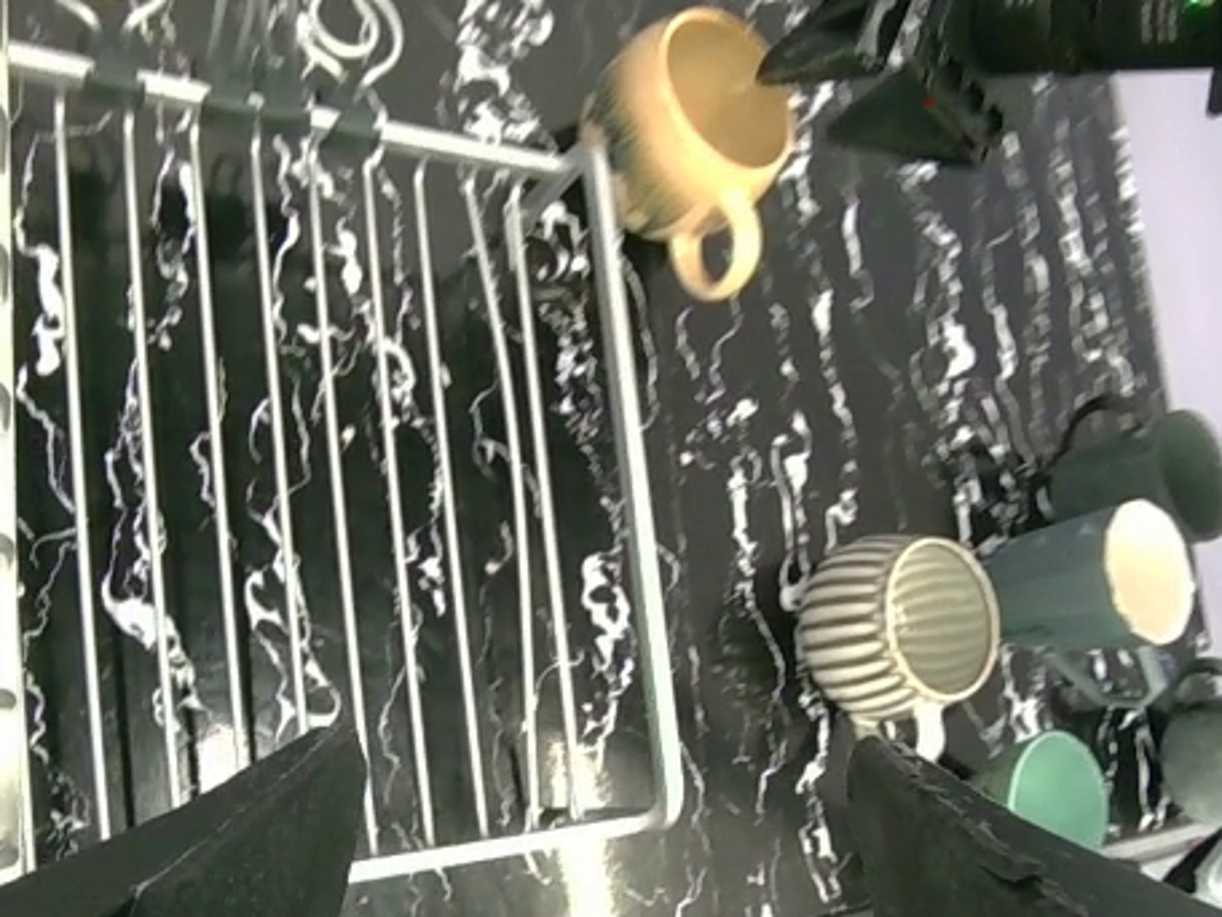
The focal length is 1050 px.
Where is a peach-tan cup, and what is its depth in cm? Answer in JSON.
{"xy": [684, 108], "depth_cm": 54.0}
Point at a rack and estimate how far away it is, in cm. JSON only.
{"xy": [647, 577], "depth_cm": 43.2}
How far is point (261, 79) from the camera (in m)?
0.402
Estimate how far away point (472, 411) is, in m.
0.508
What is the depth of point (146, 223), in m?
0.439
